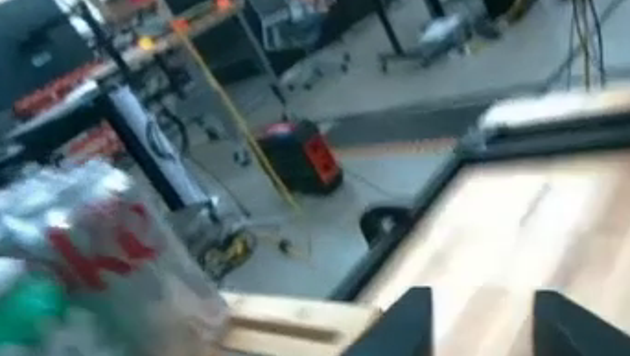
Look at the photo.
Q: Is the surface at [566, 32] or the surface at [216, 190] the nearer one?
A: The surface at [566, 32]
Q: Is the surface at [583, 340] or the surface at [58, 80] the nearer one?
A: The surface at [583, 340]
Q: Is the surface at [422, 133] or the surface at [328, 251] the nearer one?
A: The surface at [328, 251]
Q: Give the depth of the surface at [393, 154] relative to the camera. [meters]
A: 3.21 m
